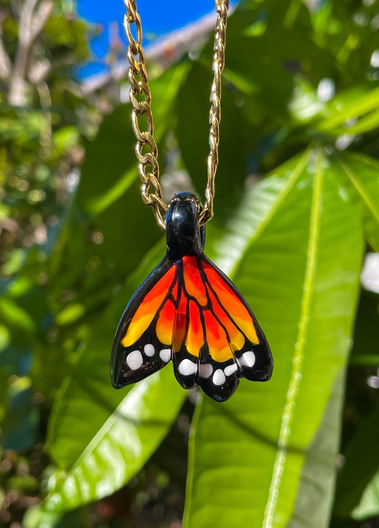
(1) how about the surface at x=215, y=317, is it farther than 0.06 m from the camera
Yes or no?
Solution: Yes
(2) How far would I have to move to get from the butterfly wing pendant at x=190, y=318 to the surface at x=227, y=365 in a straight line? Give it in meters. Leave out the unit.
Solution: 0.013
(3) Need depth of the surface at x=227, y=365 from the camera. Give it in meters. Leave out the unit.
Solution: 0.105
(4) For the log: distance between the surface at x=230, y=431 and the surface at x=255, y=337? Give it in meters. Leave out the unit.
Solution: 0.032
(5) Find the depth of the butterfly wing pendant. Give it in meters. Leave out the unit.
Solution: 0.108
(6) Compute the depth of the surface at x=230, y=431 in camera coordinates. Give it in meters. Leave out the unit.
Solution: 0.122
